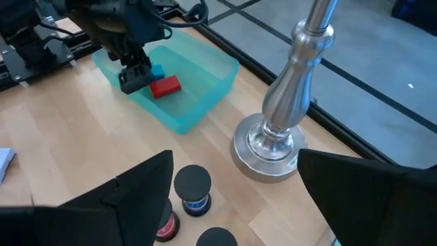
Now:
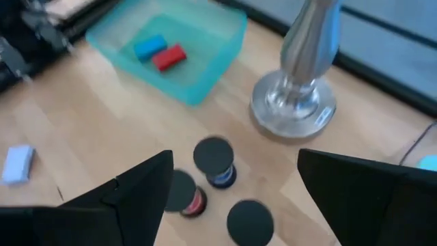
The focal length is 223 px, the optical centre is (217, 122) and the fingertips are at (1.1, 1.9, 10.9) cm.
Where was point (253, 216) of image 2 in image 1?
[221, 242]
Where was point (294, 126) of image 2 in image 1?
[269, 166]
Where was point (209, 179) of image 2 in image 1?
[184, 205]
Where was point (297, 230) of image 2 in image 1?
out of view
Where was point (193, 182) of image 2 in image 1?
[171, 206]
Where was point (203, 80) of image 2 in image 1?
[193, 112]
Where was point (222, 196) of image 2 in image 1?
[193, 224]
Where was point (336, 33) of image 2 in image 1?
[308, 93]
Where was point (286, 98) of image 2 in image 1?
[264, 140]
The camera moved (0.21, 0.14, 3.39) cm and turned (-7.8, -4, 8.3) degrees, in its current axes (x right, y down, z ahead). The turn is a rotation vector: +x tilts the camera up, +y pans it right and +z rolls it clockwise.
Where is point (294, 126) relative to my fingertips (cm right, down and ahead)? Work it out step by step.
In image 1: (269, 166)
Lens distortion: small
Without the rotation = (269, 166) rotated by (7.8, 4, -8.3) degrees = (288, 127)
Disparity in x = 288 - 294 = -6 px, too small to triangulate
Depth by eye: about 32.3 cm
Right of the camera = (x - centre x) * depth / focal length = (294 - 217) * 32.3 / 223 = 11.2 cm
Down from the camera = (y - centre y) * depth / focal length = (126 - 122) * 32.3 / 223 = 0.6 cm
From the fingertips = (right, down, depth) - fingertips = (11.2, 0.6, 32.3) - (1.1, 1.9, 10.9) = (10.1, -1.3, 21.4) cm
Would closing now pinch that exact spot? no
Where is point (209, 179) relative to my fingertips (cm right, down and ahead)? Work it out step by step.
In image 1: (184, 205)
Lens distortion: small
Without the rotation = (184, 205) rotated by (7.8, 4, -8.3) degrees = (210, 174)
Disparity in y = 174 - 179 = -5 px, too small to triangulate
Depth by eye: about 32.5 cm
Right of the camera = (x - centre x) * depth / focal length = (209 - 217) * 32.5 / 223 = -1.2 cm
Down from the camera = (y - centre y) * depth / focal length = (179 - 122) * 32.5 / 223 = 8.3 cm
From the fingertips = (right, down, depth) - fingertips = (-1.2, 8.3, 32.5) - (1.1, 1.9, 10.9) = (-2.3, 6.4, 21.6) cm
Would closing now pinch that exact spot? no
